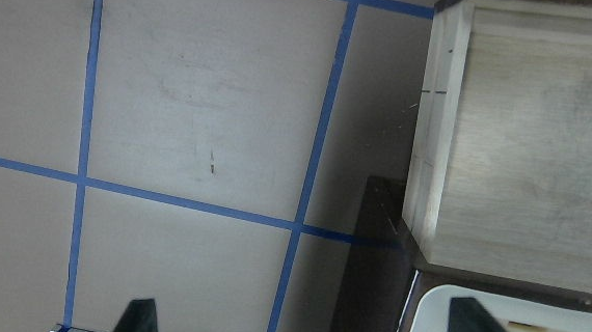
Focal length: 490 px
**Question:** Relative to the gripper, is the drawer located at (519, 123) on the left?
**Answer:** no

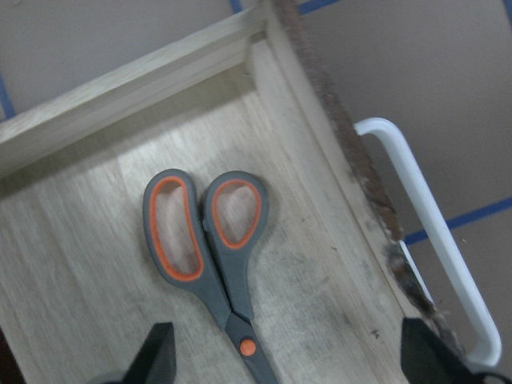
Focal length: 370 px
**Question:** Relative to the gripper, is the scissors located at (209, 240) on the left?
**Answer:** yes

